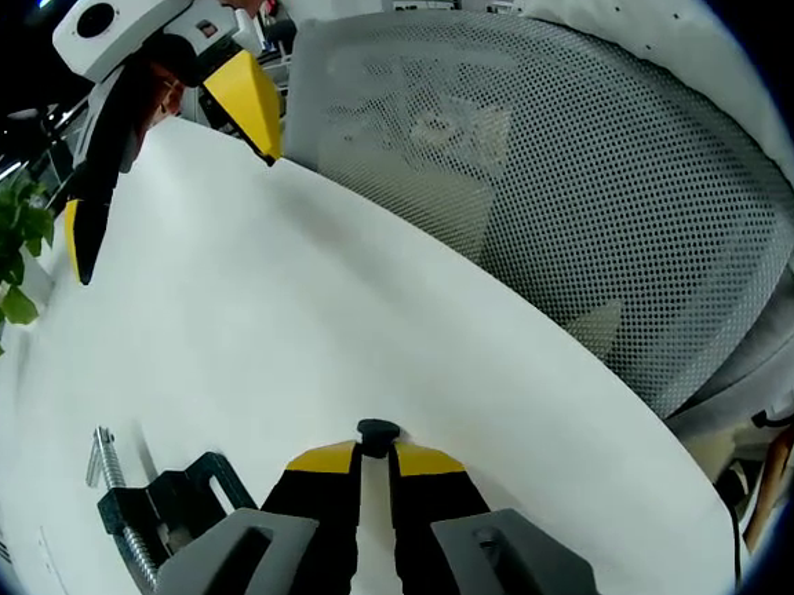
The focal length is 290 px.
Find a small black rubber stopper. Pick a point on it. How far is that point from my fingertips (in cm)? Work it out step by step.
Where the fingertips would meet: at (378, 455), depth ≈ 11.6 cm
Small black rubber stopper: at (379, 433), depth ≈ 12.4 cm
Ahead = object depth - fingertip depth = 12.4 - 11.6 = 0.8 cm
Right of the fingertips ≈ 0.1 cm
Down from the fingertips ≈ -0.7 cm
Distance = √(ahead² + right² + down²) = √(0.8² + 0.1² + (-0.7)²) = 1.1 cm
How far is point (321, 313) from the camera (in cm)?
17.2
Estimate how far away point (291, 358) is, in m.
0.160
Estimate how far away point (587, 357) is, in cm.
13.0
